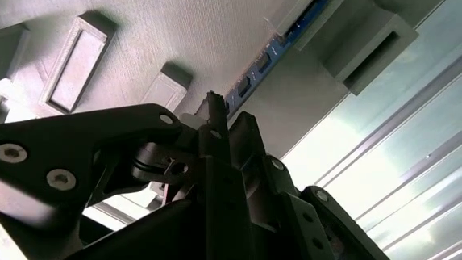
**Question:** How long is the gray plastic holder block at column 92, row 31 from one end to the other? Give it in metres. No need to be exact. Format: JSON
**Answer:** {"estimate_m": 0.06}

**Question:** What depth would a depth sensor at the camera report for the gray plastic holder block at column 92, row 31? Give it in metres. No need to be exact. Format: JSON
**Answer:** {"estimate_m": 0.15}

